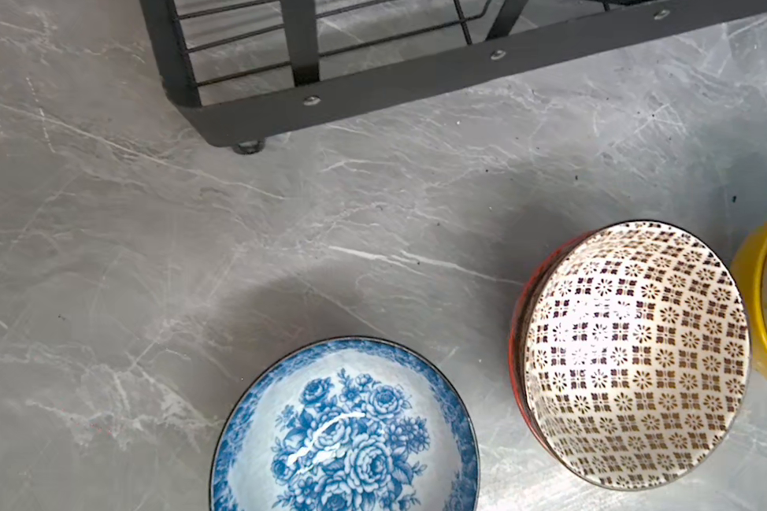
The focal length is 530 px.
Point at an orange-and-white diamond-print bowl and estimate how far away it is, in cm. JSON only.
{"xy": [637, 338], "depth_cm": 30.1}
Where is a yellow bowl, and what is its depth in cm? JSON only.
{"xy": [757, 242], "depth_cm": 29.5}
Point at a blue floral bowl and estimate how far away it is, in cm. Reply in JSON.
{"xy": [343, 475], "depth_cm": 28.0}
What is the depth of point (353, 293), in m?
0.300
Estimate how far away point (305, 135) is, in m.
0.304
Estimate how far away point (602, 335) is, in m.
0.301
